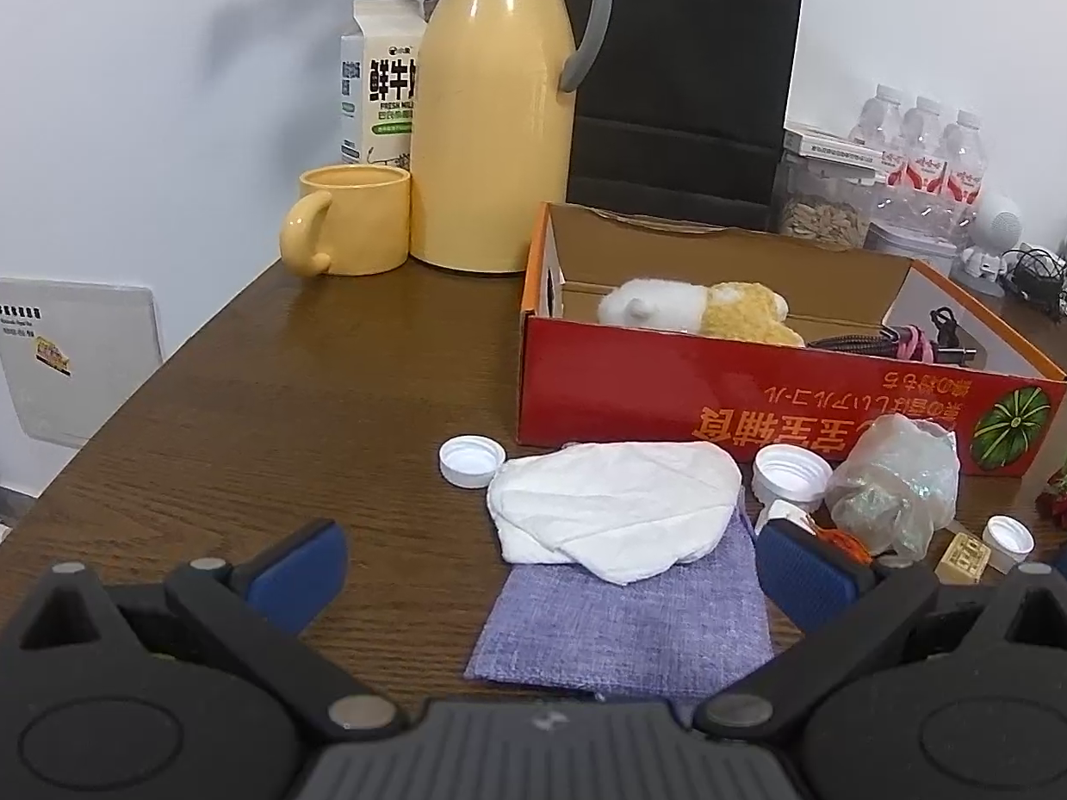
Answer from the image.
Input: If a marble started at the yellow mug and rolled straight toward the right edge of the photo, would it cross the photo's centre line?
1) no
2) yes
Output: 2
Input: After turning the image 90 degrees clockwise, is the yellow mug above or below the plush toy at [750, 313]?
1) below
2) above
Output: 2
